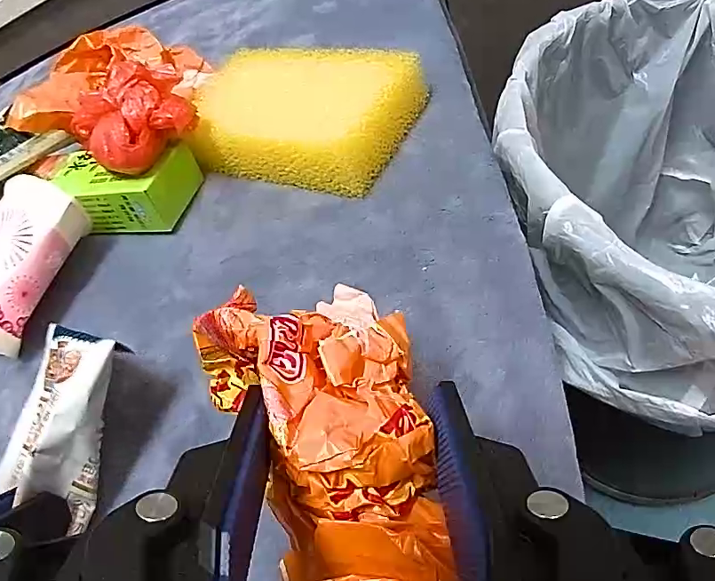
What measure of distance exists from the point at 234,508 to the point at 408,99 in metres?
0.209

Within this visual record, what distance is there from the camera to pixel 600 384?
0.728 feet

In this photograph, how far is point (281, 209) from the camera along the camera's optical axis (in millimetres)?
247

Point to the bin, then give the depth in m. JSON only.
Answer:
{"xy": [615, 274], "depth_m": 0.176}

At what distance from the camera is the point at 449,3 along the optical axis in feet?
2.291

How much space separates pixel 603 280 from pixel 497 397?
0.059m

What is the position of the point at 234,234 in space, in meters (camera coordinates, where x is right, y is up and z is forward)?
(-0.056, 0.025, 0.246)

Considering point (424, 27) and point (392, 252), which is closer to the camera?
point (392, 252)

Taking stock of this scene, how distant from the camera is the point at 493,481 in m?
0.087

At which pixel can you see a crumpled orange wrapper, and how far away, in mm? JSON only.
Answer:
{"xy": [350, 434], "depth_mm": 108}

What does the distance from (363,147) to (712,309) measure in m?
0.150

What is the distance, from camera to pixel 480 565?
7.2cm

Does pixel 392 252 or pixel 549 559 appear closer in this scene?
pixel 549 559

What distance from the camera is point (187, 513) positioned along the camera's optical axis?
0.078 metres

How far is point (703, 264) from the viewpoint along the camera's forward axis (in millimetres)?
391

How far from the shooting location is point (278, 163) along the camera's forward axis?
243 millimetres

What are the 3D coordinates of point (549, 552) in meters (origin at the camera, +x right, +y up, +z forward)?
(0.028, -0.038, 0.070)

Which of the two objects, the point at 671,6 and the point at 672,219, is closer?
the point at 671,6

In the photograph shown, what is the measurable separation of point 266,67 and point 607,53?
20.4 cm
